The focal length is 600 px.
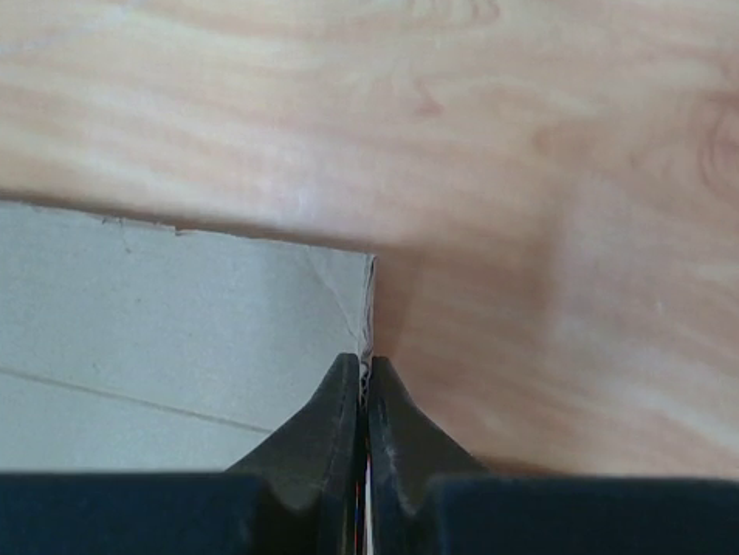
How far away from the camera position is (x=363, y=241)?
17.1cm

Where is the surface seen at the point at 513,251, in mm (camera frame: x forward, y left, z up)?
(163, -39, 7)

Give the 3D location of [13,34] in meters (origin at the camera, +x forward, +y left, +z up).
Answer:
(0.180, 0.107, 0.073)

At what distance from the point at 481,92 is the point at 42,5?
0.130 m

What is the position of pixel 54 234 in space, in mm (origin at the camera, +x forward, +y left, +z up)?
(188, 99, 13)

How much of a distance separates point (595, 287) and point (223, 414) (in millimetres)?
116

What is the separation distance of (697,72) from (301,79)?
0.099m

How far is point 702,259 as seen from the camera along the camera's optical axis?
0.153 metres

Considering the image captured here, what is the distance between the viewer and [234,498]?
33mm

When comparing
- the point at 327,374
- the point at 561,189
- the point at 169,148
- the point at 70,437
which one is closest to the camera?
the point at 327,374

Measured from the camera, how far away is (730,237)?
15.0 cm

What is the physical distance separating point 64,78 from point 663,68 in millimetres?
166

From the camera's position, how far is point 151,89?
17.5 centimetres

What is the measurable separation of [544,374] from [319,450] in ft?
0.324

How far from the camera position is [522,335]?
167 mm

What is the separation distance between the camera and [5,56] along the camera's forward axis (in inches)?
7.18

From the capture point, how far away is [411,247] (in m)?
0.169

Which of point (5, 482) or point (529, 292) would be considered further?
point (529, 292)

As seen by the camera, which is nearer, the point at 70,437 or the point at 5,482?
the point at 5,482

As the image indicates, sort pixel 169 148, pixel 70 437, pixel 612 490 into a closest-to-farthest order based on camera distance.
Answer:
1. pixel 612 490
2. pixel 169 148
3. pixel 70 437

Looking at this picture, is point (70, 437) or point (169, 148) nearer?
point (169, 148)

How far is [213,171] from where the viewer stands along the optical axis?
17.6cm

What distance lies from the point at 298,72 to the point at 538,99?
0.210 feet
